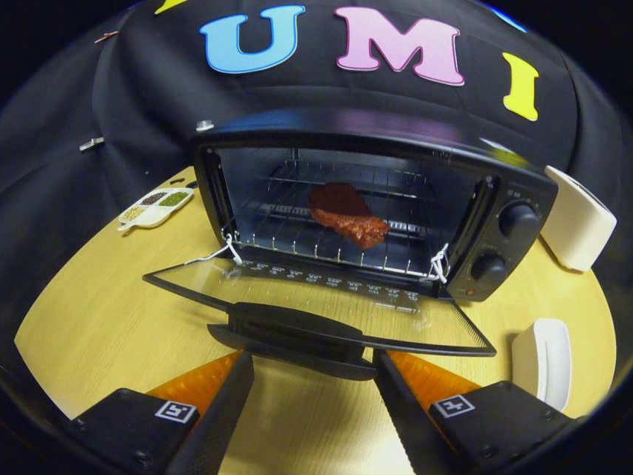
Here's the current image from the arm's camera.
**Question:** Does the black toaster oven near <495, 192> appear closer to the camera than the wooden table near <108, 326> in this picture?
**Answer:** Yes.

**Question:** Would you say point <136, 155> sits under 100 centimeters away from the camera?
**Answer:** Yes.

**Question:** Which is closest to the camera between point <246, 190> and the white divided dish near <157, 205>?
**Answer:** point <246, 190>

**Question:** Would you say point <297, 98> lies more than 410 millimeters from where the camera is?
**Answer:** Yes.

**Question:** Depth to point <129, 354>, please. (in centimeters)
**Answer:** 17.7

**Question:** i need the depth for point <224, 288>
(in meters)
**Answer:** 0.265

